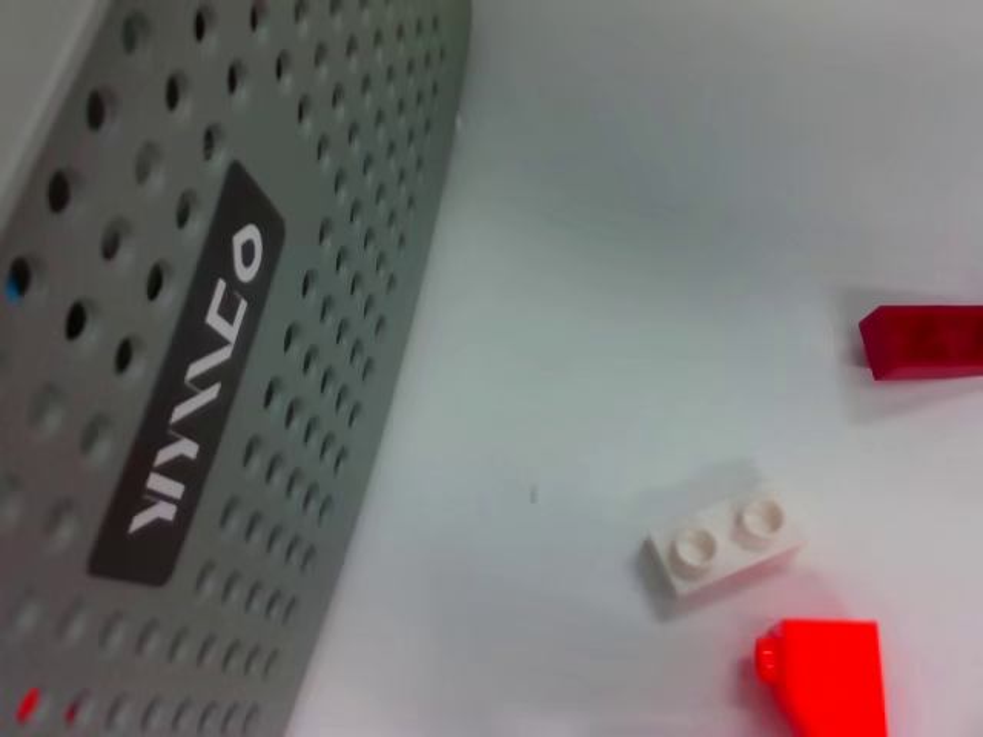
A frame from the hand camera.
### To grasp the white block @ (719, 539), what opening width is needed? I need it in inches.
0.6 inches

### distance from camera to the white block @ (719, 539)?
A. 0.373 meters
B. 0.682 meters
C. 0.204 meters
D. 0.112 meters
C

